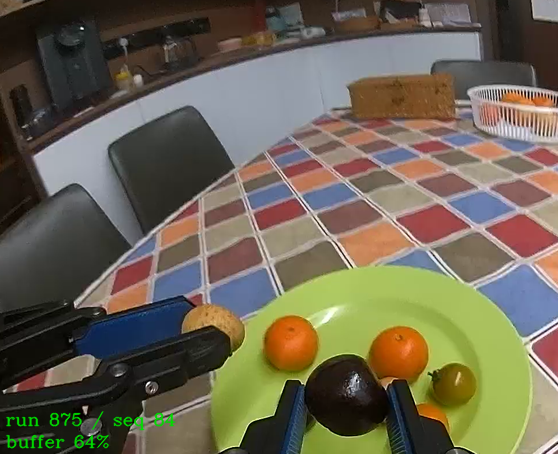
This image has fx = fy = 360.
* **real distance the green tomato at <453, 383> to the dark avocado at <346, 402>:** 115 mm
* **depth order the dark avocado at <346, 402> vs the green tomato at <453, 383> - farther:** The green tomato
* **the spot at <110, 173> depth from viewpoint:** 1000 mm
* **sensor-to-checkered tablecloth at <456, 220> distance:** 372 mm
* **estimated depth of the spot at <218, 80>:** 1325 mm
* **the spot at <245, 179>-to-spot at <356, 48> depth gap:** 1055 mm
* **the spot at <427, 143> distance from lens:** 618 mm
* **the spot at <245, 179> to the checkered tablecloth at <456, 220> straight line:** 409 mm
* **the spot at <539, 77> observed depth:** 1597 mm
